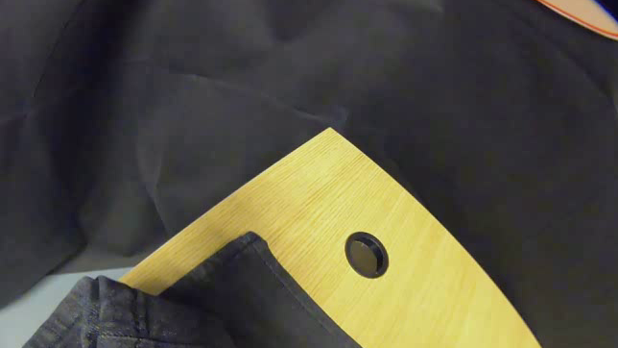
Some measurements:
point (35, 247) depth from viewpoint ... 49.5 cm
measured depth of point (398, 164) ... 50.6 cm
point (110, 37) vs point (262, 332) farther ... point (110, 37)
